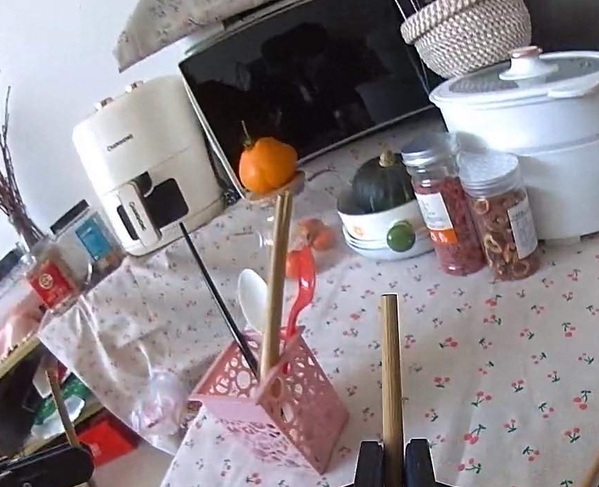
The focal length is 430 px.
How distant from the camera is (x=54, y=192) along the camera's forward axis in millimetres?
966

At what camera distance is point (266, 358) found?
0.946 ft

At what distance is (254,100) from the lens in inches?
25.37

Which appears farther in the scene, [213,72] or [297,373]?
[213,72]

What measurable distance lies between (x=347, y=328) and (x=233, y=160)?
354mm

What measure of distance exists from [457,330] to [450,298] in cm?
5.2

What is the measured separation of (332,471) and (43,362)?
0.971m

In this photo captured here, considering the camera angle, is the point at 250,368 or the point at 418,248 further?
the point at 418,248

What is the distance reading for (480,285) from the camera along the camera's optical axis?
0.412 m

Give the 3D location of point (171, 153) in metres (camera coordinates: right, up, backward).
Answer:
(-0.229, 0.166, -0.732)

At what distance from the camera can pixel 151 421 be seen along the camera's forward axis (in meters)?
0.719

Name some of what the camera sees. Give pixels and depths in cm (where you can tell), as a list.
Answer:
- single chopstick (391,369): 13.2 cm
- red utensil (307,269)

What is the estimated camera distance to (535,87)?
0.328m

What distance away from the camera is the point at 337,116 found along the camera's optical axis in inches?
26.33

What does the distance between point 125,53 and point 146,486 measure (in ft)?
2.909

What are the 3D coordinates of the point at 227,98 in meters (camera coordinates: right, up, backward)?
(-0.118, 0.227, -0.638)

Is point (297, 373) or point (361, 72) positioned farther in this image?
point (361, 72)

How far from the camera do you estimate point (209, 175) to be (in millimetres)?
783
